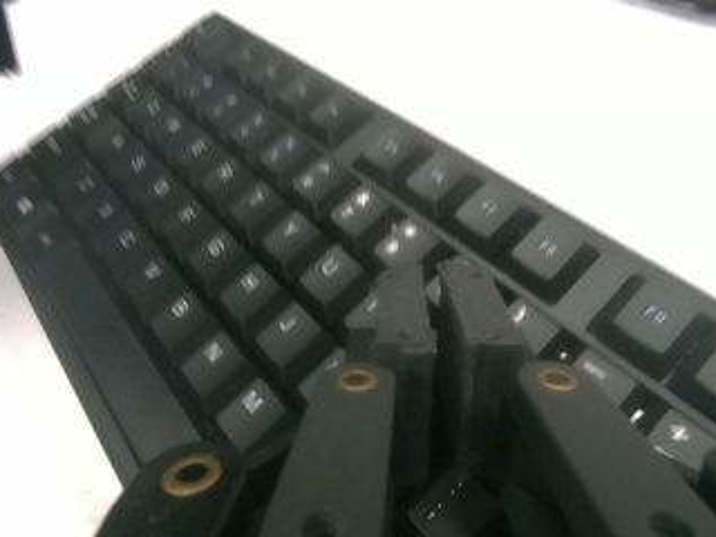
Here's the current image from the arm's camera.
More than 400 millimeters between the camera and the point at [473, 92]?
nope

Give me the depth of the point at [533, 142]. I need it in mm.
approximately 165 millimeters

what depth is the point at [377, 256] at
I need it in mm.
approximately 129 millimeters

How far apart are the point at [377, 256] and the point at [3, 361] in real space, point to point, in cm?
approximately 13.8 centimeters

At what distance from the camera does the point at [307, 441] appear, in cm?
approximately 5.7 centimeters

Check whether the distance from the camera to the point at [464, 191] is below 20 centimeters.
yep

